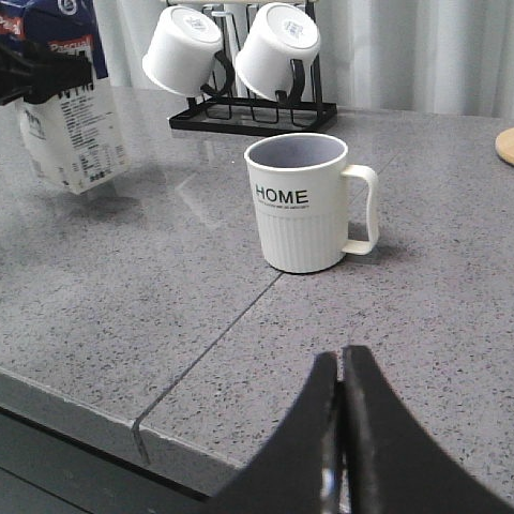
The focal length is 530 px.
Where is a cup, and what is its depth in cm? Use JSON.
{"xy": [300, 171], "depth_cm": 39.1}
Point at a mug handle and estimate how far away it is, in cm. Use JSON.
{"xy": [360, 171], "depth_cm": 41.1}
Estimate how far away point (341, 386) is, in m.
0.10
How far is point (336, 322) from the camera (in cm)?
38.5
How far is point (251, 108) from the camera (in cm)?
81.1
